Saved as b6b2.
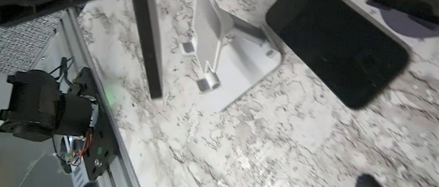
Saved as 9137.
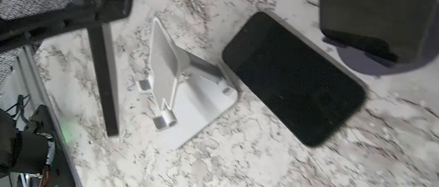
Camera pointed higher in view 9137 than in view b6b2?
yes
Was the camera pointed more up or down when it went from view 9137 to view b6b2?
down
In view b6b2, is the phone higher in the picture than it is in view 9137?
yes
